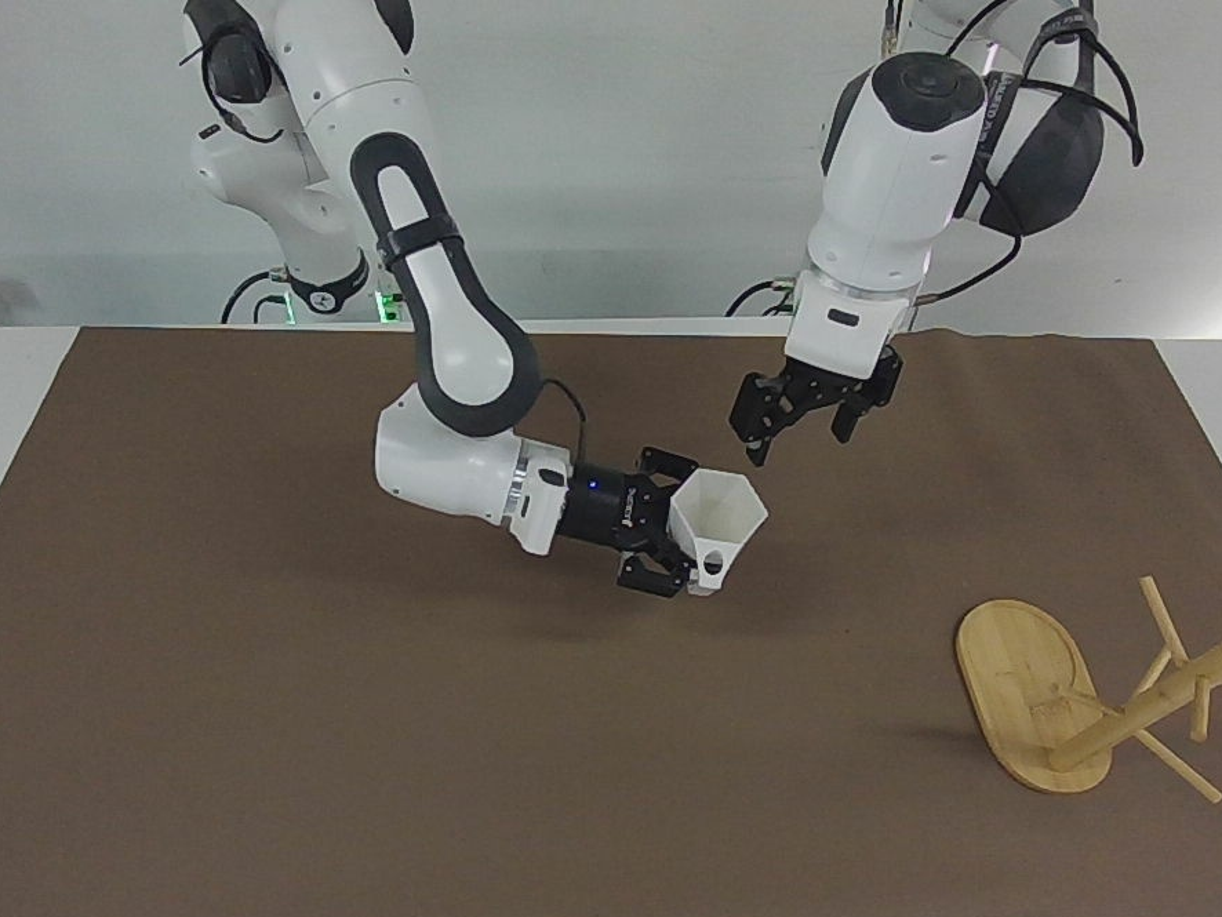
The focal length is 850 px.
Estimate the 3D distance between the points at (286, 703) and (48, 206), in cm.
141.8
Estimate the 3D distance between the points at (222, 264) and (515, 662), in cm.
138.6
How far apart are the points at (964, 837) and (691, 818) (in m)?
0.270
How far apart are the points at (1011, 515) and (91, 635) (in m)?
1.099
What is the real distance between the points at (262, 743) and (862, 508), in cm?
74.9
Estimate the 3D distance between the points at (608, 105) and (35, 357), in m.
1.074
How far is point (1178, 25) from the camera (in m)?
1.534
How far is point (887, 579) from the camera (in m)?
1.007
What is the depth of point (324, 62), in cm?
70.7
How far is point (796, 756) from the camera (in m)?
0.883
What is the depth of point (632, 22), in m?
1.492
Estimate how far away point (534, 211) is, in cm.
180.5
